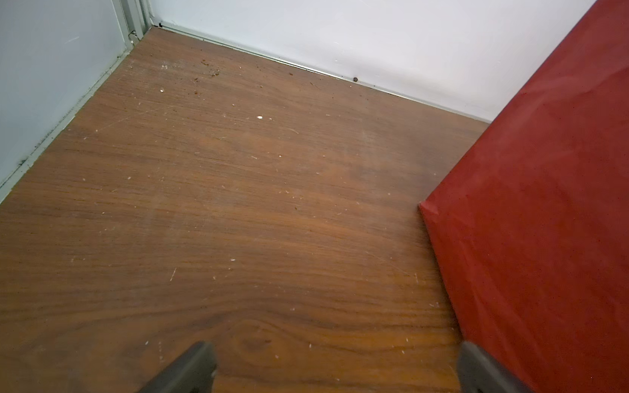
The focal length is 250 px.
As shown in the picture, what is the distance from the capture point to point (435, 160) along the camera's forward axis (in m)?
0.349

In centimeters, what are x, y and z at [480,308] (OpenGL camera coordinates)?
(12.9, -8.1, -18.8)

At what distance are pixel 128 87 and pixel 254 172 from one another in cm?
17.7

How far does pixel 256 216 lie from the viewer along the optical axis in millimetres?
235

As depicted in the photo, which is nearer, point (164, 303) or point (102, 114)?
point (164, 303)

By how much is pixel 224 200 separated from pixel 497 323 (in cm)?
23.7

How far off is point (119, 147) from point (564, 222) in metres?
0.350

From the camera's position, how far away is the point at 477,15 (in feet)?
1.237

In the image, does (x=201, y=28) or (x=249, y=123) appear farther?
(x=201, y=28)

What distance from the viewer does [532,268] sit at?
0.154m

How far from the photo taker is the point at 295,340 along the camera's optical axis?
18.2 cm

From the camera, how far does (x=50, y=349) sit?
0.156 metres

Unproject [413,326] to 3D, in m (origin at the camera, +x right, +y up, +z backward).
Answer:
(0.083, -0.101, -0.206)

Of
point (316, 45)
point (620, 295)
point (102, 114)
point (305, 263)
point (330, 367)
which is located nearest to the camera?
point (620, 295)

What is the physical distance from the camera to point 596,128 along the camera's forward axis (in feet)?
0.423

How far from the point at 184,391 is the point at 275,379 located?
0.116 metres

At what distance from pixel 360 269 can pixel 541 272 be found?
5.05 inches

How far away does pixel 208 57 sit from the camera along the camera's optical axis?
36.6 centimetres

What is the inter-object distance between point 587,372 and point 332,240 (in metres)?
0.176

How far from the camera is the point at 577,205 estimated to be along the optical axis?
0.439 feet

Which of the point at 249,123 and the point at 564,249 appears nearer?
the point at 564,249

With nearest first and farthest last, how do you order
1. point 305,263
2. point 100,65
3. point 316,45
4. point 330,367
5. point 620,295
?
point 620,295 → point 330,367 → point 305,263 → point 100,65 → point 316,45

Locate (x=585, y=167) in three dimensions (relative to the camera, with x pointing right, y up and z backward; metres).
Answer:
(0.154, 0.015, -0.132)
